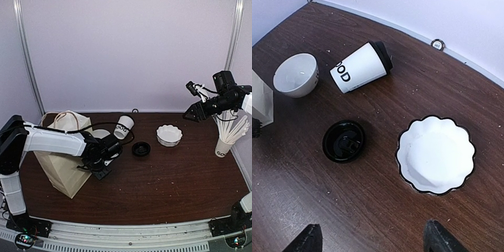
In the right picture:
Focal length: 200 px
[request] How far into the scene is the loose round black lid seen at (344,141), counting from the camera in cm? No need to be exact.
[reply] 38
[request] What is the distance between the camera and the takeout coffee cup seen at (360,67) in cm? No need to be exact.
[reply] 38
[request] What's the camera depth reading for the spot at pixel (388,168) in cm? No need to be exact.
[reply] 36
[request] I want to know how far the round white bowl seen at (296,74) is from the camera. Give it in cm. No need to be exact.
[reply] 46
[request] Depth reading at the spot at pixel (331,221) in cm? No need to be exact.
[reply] 33
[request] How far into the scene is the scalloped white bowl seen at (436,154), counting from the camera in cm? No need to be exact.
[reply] 35
